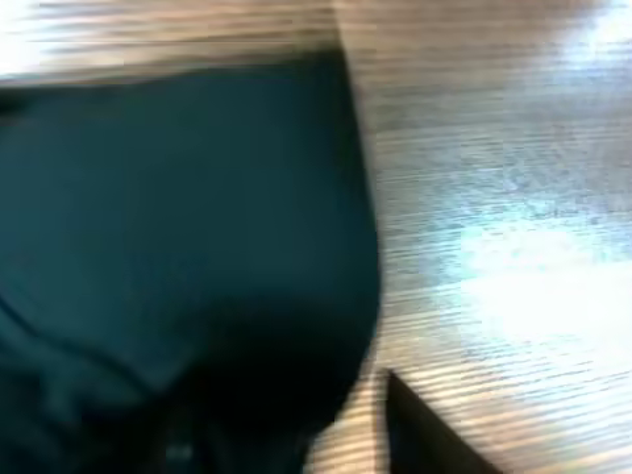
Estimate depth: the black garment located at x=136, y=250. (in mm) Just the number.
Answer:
139
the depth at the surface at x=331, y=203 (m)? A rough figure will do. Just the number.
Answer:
0.15
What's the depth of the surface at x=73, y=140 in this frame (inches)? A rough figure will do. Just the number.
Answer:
5
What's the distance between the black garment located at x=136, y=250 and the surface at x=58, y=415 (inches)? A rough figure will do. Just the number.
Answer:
3
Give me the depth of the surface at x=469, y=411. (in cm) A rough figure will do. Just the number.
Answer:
22
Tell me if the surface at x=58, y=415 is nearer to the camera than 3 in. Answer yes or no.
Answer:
no
